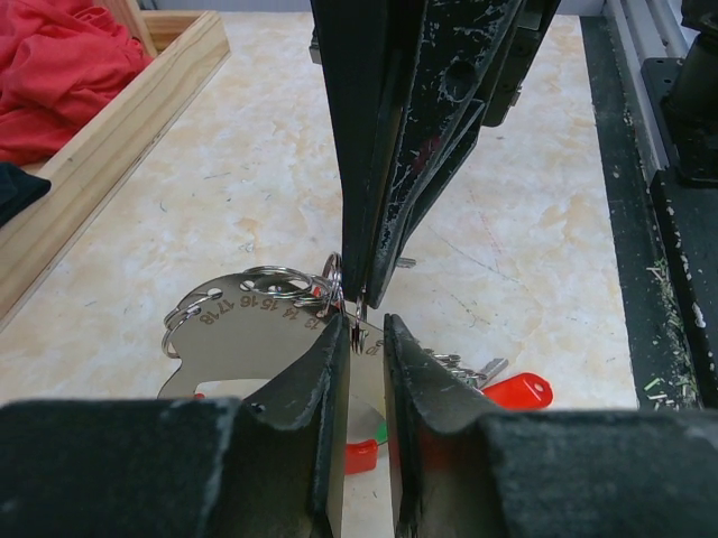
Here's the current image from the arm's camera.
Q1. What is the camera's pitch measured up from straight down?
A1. 40°

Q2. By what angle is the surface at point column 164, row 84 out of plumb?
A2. 2°

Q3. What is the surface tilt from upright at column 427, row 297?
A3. 90°

